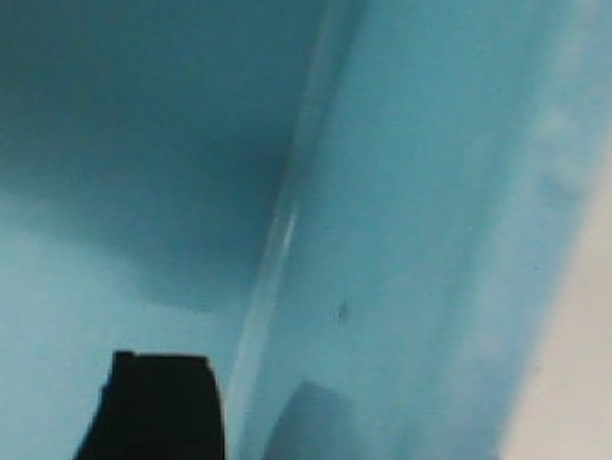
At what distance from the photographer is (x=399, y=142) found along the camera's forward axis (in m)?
0.103

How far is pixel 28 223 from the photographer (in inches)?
6.66

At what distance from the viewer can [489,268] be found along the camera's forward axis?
0.353ft

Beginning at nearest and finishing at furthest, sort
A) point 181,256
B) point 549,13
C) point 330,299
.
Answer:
1. point 549,13
2. point 330,299
3. point 181,256

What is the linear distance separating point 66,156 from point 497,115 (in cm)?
10.5

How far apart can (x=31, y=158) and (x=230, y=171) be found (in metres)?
0.040

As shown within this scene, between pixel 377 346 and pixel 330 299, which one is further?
pixel 330 299

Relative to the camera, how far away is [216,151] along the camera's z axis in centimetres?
15.7

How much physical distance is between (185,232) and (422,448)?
0.095 meters

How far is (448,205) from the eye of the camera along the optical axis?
8.9 cm

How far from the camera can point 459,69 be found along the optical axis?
0.289ft

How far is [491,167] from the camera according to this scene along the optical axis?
9.3cm

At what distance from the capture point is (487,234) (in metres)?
0.098

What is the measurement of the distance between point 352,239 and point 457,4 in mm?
33

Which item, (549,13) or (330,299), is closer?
(549,13)

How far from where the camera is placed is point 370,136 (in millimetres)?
115

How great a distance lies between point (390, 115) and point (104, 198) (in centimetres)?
7.7

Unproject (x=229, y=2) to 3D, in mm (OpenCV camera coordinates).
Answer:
(-13, -38, 146)

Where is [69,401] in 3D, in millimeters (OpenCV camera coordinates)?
(-43, 31, 164)

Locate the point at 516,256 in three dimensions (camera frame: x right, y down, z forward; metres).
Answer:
(0.032, 0.004, 0.140)

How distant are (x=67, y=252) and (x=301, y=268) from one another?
5.6cm

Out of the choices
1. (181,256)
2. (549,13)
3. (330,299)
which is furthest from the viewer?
(181,256)

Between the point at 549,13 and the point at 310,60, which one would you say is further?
the point at 310,60
